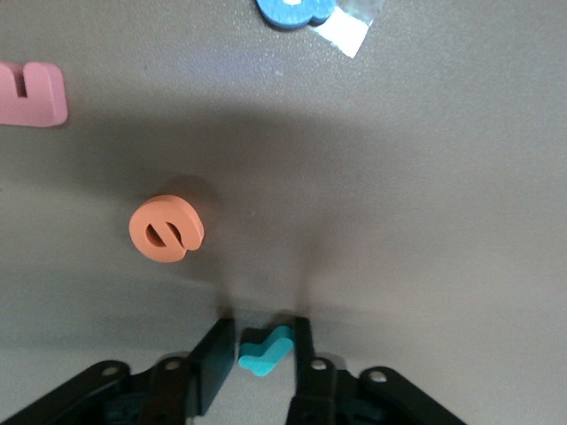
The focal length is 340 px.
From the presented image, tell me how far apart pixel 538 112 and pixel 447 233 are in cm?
5.6

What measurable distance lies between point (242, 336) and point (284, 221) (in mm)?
59

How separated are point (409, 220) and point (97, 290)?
5.26 inches

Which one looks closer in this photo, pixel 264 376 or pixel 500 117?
pixel 500 117

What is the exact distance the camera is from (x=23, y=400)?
0.533ft

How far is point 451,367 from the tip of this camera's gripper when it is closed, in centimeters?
9.4

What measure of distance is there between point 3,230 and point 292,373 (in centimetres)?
13.7

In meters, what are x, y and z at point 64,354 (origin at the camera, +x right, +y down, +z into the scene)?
(-0.101, 0.064, 0.155)

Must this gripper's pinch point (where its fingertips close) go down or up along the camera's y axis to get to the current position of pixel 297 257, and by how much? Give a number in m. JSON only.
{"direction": "up", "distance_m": 0.042}

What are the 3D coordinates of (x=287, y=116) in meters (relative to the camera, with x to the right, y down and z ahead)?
(0.001, -0.035, 0.124)

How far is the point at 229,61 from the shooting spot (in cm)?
11.7

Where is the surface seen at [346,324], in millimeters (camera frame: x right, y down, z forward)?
(28, 50, 156)

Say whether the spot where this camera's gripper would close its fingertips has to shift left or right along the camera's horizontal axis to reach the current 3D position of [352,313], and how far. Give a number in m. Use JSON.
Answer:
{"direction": "right", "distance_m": 0.041}

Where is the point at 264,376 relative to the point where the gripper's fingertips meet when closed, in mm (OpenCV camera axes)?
(1, 19, 0)

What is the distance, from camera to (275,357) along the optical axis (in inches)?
5.91

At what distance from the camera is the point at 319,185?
0.436ft

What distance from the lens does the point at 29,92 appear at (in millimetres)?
110

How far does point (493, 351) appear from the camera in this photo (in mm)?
165

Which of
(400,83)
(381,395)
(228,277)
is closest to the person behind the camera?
(381,395)

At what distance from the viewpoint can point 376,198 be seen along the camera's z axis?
5.35 inches

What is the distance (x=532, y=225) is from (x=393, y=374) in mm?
91

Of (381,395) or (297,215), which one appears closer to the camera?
(381,395)

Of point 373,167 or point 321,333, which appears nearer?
point 373,167

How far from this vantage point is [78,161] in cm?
12.6

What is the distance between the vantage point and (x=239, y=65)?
0.117 metres

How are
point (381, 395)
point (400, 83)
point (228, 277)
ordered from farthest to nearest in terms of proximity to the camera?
1. point (228, 277)
2. point (400, 83)
3. point (381, 395)

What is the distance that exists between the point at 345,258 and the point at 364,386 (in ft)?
0.170
